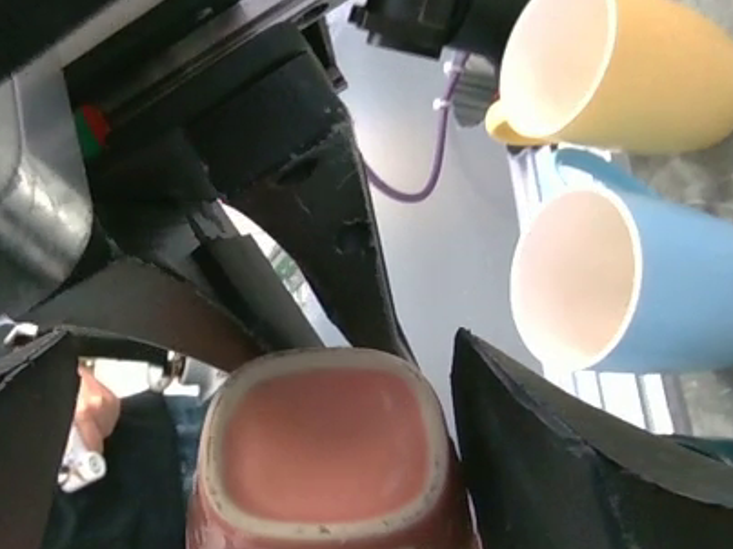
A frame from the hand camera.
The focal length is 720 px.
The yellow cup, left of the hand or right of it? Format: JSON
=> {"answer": "right"}
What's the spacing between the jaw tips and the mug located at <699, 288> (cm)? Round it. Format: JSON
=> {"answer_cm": 22}
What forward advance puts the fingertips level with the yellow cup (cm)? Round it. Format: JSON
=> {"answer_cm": 19}
